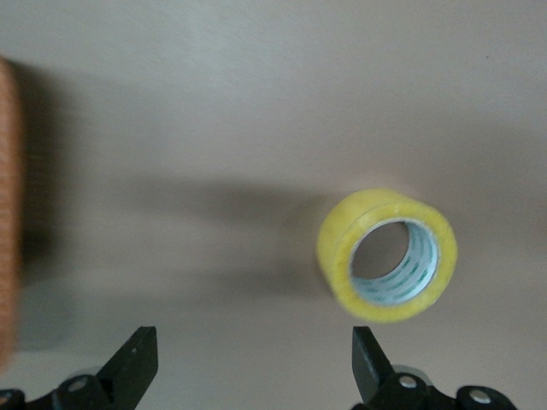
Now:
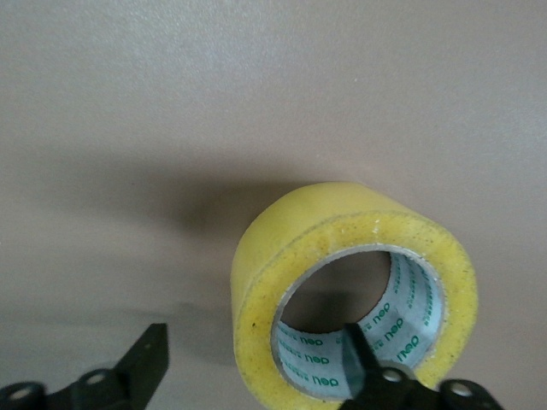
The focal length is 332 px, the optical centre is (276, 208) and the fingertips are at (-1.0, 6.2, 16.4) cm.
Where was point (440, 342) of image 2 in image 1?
[439, 271]
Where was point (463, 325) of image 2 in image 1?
[451, 256]
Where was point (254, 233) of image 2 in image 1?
[330, 220]
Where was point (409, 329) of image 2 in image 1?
[422, 267]
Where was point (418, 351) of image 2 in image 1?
[427, 277]
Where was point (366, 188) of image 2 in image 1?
[389, 189]
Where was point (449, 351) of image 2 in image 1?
[444, 275]
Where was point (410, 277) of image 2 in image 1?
[419, 237]
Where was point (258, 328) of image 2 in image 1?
[342, 264]
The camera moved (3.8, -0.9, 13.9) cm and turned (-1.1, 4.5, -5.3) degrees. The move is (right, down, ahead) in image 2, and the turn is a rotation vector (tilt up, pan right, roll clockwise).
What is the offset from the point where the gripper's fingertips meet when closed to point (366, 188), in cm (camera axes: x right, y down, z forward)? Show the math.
Same point in image 1: (389, 189)
Lens distortion: small
With the camera's turn undone = (389, 189) rotated by (1.1, -4.5, 5.3) degrees = (362, 192)
Shift in x = 362 - 366 = -4 px, too small to triangulate
Depth ≈ 16.1 cm
Right of the camera = (x - centre x) · depth / focal length = (366 - 276) · 16.1 / 332 = 4.4 cm
Down from the camera = (y - centre y) · depth / focal length = (188 - 208) · 16.1 / 332 = -1.0 cm
Offset = (right, down, depth) - fingertips = (4.4, -1.0, 16.1) - (-1.0, 6.2, 16.4) = (5.4, -7.2, -0.3) cm
If I closed now, would that point be between the fingertips? no
